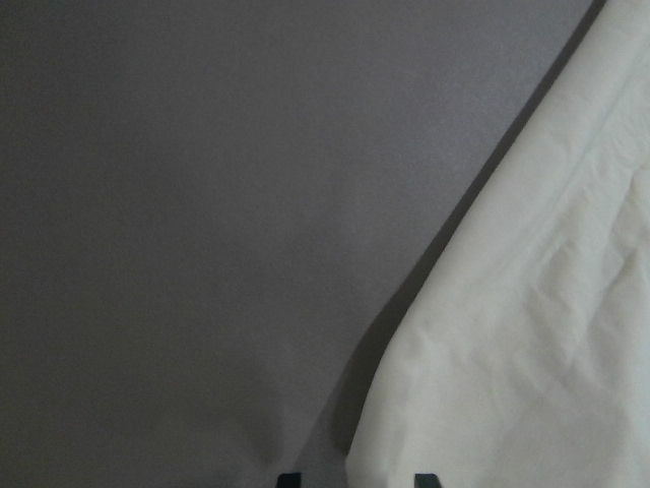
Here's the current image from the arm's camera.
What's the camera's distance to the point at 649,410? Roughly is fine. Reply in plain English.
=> Depth: 22cm.
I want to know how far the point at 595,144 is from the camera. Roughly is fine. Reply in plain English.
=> It's roughly 23cm from the lens.
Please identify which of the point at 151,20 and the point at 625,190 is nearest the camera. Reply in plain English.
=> It's the point at 151,20.
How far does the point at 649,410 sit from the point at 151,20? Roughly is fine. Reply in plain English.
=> Roughly 27cm.
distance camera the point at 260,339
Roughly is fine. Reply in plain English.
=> The camera is 17cm from the point at 260,339.
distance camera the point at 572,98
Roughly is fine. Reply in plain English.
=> 22cm or so.
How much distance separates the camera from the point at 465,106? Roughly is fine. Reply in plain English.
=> It's roughly 20cm from the lens.
